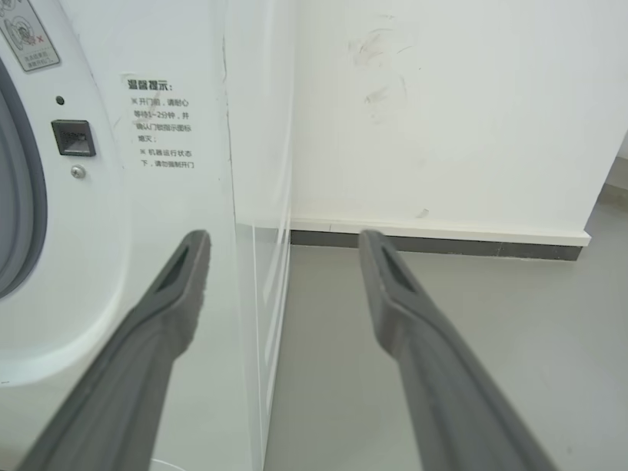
### Give the 3D distance separating the white wall at column 465, row 86 and pixel column 156, row 375. (Unit: centimetres)
80.6 cm

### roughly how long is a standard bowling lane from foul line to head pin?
About 18.3 m (60 ft)

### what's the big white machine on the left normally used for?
Washing clothes, most likely

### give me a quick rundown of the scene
Two grey gripper fingers point forward over a plain grey floor. On the left is part of a white front-loading machine with a round door and printed Chinese text. Behind it is a white wall with some scuff marks and a dark strip along the bottom.

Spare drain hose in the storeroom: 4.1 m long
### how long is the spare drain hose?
4.1 m

